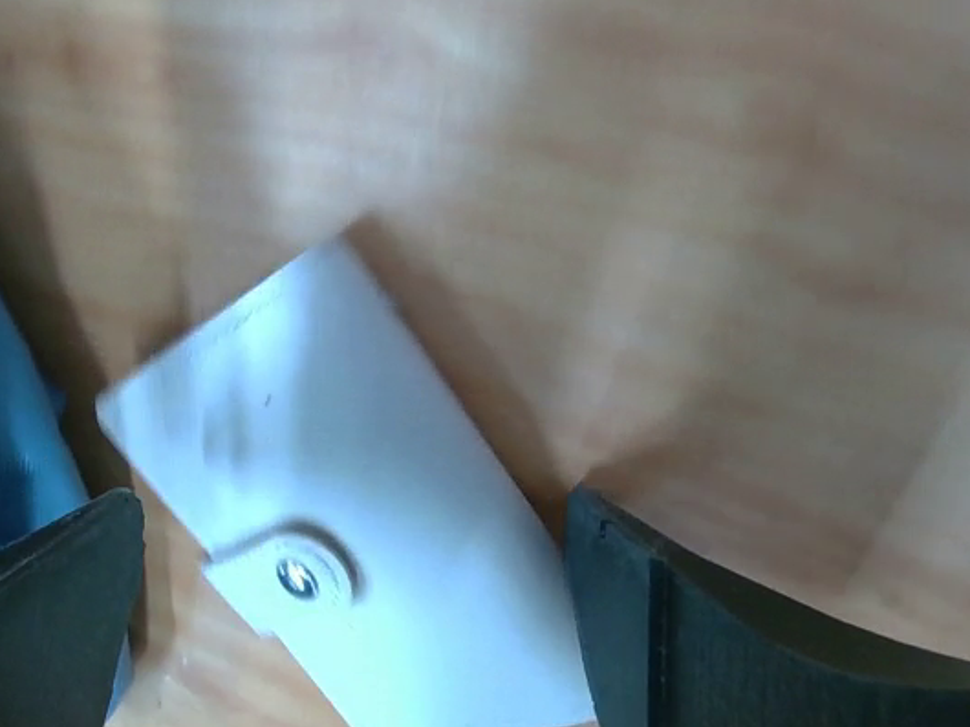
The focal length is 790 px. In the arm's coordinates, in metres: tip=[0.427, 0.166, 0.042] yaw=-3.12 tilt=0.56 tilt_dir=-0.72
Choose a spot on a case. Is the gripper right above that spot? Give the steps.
Case: at (368, 553)
Spot straight below the gripper: (365, 492)
Error right in the image ~ 0.001 m
Error up in the image ~ -0.014 m
Image right, in the arm's axes = (cos(yaw), sin(yaw)) = (cos(-3.12), sin(-3.12)) = (-1.000, -0.022)
Image up, in the arm's axes = (-sin(yaw), cos(yaw)) = (0.022, -1.000)
Move = error right * image right + error up * image up = 0.001 * (-1.000, -0.022) + (-0.014) * (0.022, -1.000) = (-0.001, 0.014) m
Target = tip + move = (0.427, 0.166) + (-0.001, 0.014) = (0.426, 0.180) m
Distance to move = sqrt((-0.001)**2 + 0.014**2) = 0.014 m
Lined up (within 0.02 m)? 0.014 < 0.02, so yes
